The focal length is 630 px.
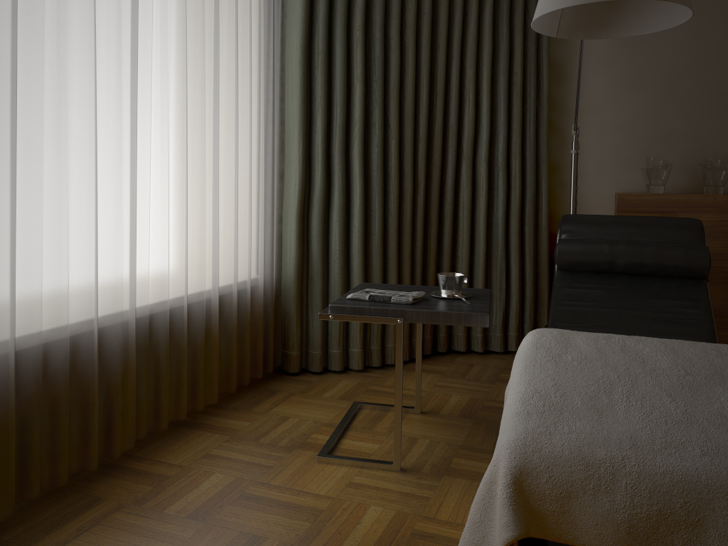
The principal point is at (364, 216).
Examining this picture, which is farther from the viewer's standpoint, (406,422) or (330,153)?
(330,153)

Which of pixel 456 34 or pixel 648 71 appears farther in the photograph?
pixel 648 71

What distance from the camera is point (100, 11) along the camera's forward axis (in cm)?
191

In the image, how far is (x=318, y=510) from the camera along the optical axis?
1751 millimetres

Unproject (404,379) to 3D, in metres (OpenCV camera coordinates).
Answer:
(0.19, 0.77, 2.97)

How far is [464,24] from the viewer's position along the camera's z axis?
332 centimetres

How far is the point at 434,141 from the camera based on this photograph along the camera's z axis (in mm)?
3269

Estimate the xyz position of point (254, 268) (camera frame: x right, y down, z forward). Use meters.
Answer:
(-0.48, 0.23, 2.79)

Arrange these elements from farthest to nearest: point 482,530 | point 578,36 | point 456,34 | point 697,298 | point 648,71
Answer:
1. point 648,71
2. point 456,34
3. point 697,298
4. point 578,36
5. point 482,530

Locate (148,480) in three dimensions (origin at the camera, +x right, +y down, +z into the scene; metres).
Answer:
(-0.66, 0.80, 1.91)

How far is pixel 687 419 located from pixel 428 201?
205 cm

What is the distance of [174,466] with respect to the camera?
6.61 feet

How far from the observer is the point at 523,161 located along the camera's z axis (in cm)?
348

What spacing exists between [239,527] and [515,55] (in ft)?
8.87

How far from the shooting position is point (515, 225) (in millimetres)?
3430

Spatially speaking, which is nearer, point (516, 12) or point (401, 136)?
point (401, 136)

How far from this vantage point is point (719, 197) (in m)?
3.02

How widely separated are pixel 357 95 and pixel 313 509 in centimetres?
187

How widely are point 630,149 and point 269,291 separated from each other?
86.1 inches

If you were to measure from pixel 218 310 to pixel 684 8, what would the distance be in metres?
1.91

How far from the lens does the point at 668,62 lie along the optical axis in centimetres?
347

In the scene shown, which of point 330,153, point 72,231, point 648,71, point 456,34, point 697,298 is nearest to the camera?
point 72,231

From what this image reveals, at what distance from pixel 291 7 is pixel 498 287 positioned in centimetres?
180
